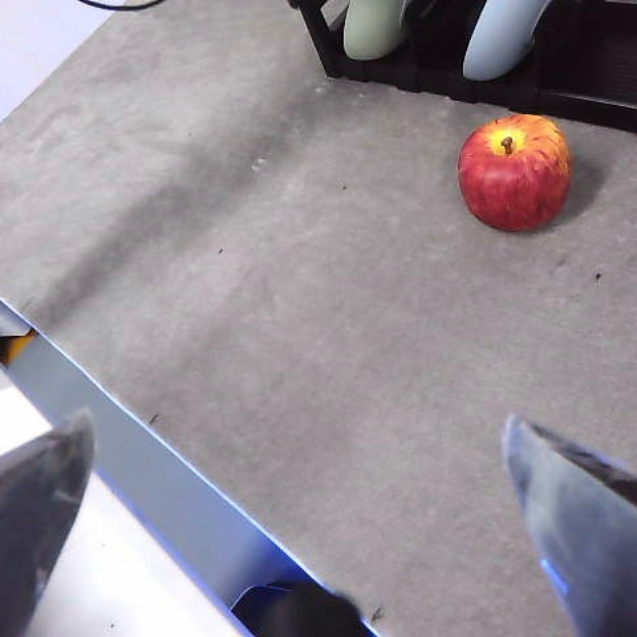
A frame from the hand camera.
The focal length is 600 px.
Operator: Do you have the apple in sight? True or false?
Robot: True.
